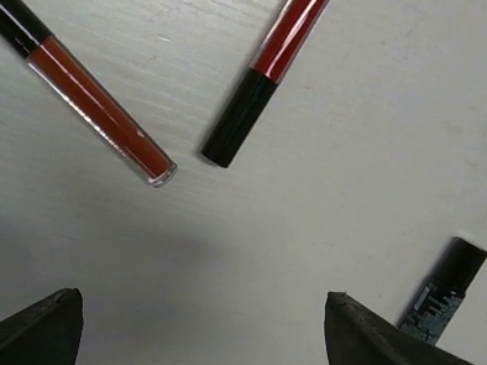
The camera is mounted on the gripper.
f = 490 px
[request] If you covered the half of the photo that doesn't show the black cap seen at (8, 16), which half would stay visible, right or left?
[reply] Left.
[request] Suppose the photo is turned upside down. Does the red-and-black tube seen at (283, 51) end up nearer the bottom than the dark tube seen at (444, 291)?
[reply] Yes.
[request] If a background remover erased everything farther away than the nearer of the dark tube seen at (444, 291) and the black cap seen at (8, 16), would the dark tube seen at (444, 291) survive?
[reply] No.
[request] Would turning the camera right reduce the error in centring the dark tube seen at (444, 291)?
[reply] Yes.
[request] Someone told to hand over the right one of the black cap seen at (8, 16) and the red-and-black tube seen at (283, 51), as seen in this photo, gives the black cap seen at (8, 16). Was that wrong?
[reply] Yes.
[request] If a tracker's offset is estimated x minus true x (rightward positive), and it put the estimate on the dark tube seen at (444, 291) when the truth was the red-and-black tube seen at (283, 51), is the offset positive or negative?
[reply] Positive.
